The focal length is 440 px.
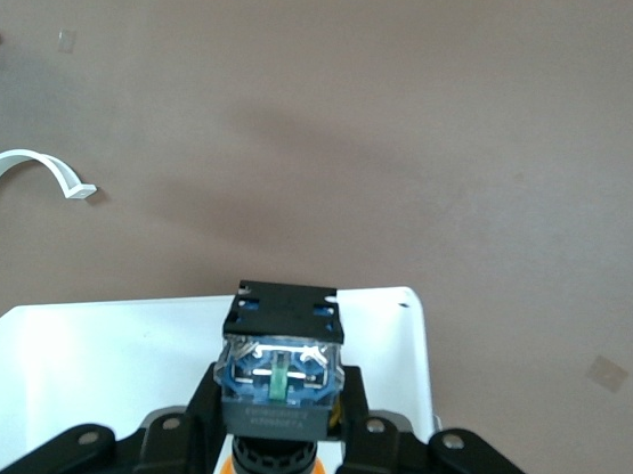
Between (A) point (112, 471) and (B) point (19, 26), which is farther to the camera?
(B) point (19, 26)

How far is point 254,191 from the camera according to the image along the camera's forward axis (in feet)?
1.576

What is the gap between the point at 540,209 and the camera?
16.62 inches

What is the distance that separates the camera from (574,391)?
41.2 centimetres

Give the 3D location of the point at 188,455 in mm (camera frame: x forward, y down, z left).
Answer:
(106, 52, 31)

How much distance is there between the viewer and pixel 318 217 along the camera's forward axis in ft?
1.527

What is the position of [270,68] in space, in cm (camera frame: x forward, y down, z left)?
(48.0, -18.5, 5.0)

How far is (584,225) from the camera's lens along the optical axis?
414mm

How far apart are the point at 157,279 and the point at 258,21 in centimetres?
31.2

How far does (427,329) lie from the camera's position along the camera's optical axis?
441mm

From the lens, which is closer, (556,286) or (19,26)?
(556,286)

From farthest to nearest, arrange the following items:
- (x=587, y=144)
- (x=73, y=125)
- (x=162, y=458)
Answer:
1. (x=73, y=125)
2. (x=587, y=144)
3. (x=162, y=458)

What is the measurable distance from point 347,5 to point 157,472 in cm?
48.0

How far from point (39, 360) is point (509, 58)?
0.475 m

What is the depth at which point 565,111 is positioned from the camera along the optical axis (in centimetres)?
41.9

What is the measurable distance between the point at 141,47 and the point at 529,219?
1.539 feet

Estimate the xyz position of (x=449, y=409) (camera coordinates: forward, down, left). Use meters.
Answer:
(0.435, 0.170, -0.131)

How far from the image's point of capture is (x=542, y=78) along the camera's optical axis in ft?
1.393

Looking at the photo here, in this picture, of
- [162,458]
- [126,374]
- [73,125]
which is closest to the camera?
[162,458]

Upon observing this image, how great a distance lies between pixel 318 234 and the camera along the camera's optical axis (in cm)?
46.5

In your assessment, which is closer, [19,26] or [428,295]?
[428,295]

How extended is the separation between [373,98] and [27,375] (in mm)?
381

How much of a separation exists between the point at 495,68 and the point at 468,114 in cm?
5.2
